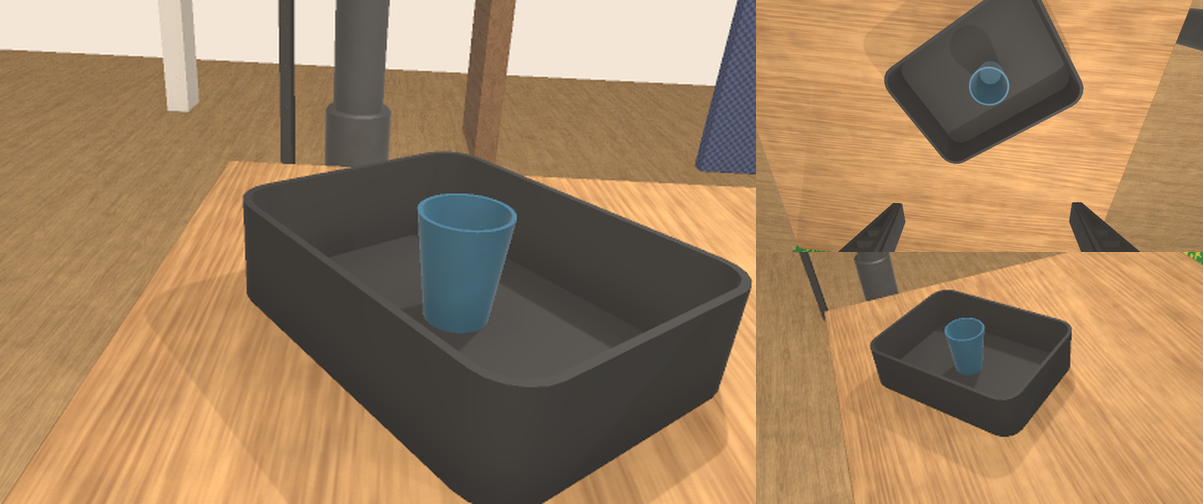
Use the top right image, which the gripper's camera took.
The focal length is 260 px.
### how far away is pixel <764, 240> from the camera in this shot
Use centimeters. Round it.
192 centimeters

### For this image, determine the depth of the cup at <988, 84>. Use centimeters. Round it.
50 centimeters

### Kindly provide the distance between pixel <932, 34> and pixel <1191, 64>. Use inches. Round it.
49 inches

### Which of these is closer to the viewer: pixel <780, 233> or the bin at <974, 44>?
the bin at <974, 44>

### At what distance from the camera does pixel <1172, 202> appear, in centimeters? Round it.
151 centimeters

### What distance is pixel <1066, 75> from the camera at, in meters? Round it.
0.49 meters

